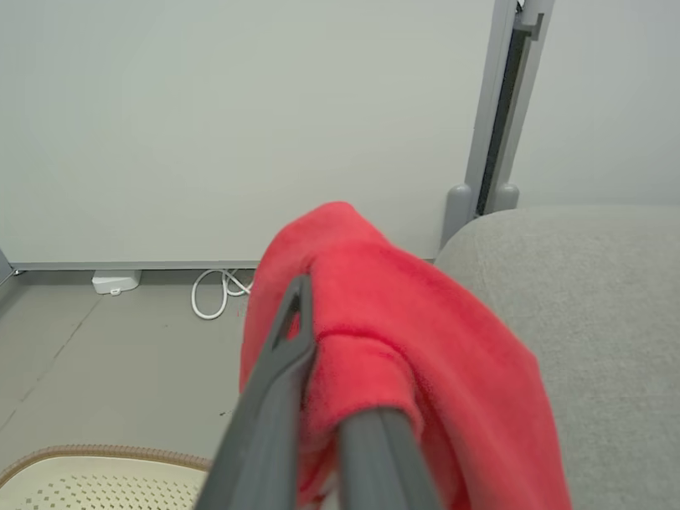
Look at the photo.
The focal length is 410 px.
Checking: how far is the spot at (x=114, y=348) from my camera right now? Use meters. approx. 0.744 meters
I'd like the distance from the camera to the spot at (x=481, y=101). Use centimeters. approx. 63.8 centimeters
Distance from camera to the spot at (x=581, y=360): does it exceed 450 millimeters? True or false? false
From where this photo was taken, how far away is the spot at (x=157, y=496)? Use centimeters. approx. 46.3 centimeters
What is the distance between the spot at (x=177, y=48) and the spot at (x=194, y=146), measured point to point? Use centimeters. approx. 15.1 centimeters
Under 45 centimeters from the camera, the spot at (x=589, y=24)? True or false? false
